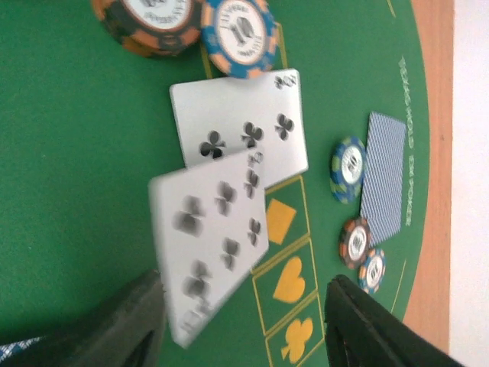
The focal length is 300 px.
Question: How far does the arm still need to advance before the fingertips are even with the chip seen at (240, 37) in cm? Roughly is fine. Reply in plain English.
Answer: 7cm along the approach axis.

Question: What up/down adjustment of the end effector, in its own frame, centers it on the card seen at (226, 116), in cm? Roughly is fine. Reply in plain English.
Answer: The gripper's vertical error to the card seen at (226, 116), expressed in its own frame, is 4cm up.

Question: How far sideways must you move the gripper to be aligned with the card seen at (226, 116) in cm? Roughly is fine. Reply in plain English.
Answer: 1cm left, roughly.

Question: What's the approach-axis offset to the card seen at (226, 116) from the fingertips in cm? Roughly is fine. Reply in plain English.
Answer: Approximately 8cm.

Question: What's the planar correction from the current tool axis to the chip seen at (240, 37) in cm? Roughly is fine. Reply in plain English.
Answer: Move 0cm left and 7cm up to align with the chip seen at (240, 37).

